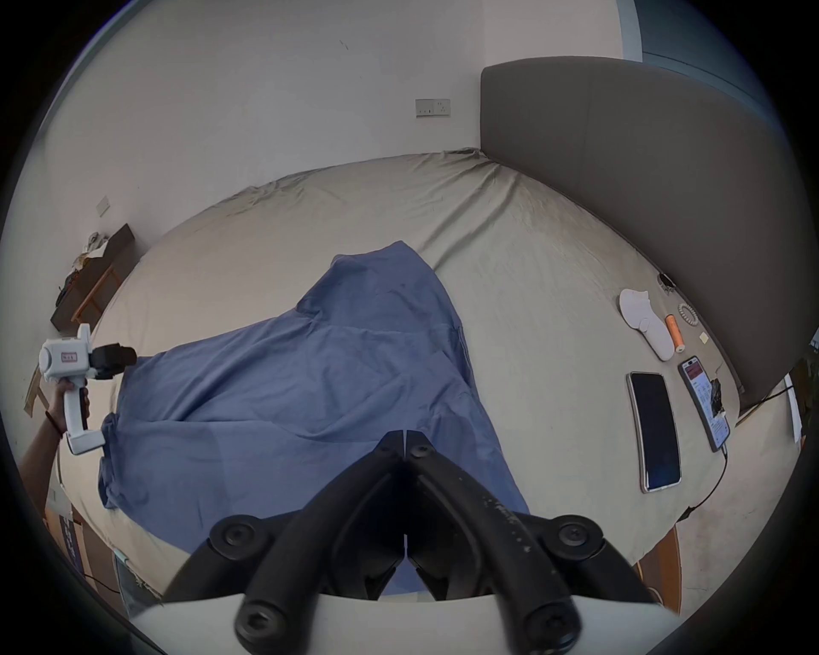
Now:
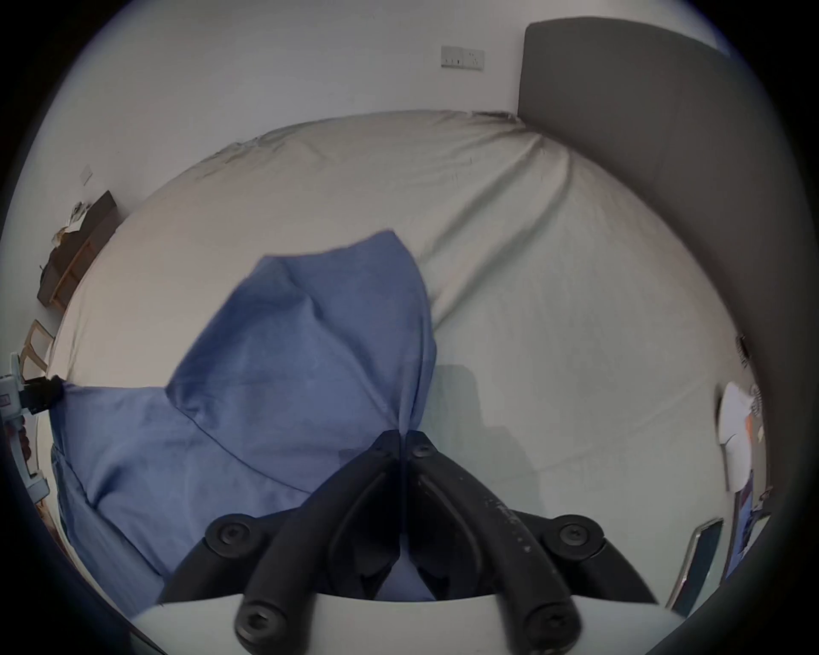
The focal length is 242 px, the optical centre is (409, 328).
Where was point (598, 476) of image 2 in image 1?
[517, 324]
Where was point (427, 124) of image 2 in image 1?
[410, 170]
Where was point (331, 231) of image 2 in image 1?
[368, 243]
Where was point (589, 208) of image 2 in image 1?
[519, 215]
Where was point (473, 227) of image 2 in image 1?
[443, 235]
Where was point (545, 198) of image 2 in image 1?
[487, 215]
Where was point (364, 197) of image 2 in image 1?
[381, 226]
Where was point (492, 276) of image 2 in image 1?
[452, 255]
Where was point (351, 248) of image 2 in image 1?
[382, 250]
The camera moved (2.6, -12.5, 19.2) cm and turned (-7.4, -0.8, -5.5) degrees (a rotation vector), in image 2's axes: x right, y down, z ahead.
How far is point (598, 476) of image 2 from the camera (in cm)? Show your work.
In image 1: (517, 324)
Lens distortion: too large to triangulate
Estimated depth ≈ 10.5 cm
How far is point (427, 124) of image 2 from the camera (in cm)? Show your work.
In image 1: (410, 170)
Lens distortion: too large to triangulate
Estimated depth ≈ 52.1 cm
